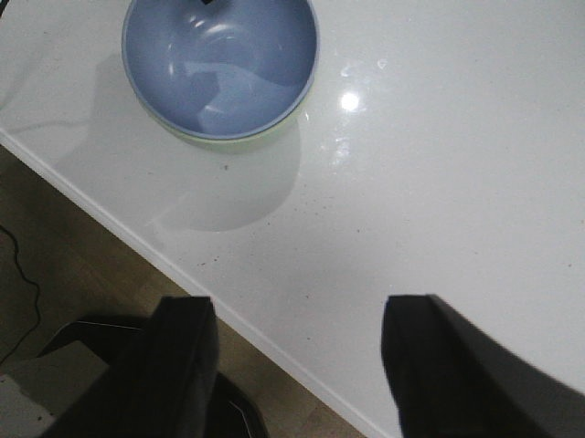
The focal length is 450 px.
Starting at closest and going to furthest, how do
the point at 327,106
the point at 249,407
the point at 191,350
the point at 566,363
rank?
the point at 191,350
the point at 566,363
the point at 327,106
the point at 249,407

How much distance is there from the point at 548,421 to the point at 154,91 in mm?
332

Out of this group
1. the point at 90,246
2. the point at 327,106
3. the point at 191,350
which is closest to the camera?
the point at 191,350

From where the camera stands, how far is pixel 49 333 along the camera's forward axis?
101.2cm

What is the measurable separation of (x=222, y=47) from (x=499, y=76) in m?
0.254

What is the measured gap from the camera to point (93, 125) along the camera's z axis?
15.15 inches

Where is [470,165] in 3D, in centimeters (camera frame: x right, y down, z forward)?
(15.4, -3.7, 38.7)

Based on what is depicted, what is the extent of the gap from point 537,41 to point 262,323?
0.370 metres

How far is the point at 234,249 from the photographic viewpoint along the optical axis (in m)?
0.353

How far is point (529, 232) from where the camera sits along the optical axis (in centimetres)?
36.8

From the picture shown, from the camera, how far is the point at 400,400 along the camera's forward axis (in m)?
0.099

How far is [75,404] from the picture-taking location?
77mm

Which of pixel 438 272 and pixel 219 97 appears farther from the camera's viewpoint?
pixel 219 97

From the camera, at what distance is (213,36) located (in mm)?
379

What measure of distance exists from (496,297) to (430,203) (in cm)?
8.8

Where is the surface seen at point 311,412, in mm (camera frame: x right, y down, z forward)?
(49, 459, 1016)

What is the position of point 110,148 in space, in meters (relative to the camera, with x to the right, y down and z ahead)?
(-0.150, -0.050, 0.378)

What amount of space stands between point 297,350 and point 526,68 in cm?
33.2

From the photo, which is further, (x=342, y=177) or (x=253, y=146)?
(x=342, y=177)

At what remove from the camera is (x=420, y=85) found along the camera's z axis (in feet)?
1.359

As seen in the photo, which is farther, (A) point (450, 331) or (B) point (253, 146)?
(B) point (253, 146)

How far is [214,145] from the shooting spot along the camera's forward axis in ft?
1.042

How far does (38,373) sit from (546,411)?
0.861 metres
